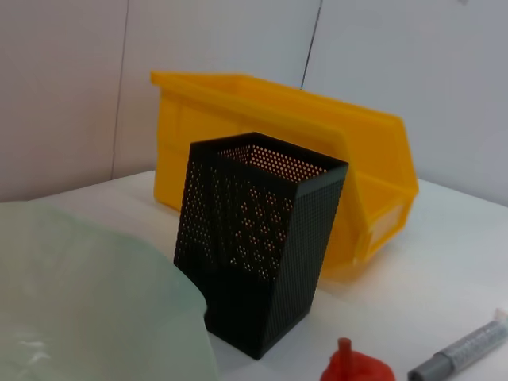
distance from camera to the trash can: 0.338 m.
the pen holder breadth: 0.095 m.
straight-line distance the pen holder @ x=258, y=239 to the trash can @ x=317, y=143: 0.111 m.
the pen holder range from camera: 0.254 m.
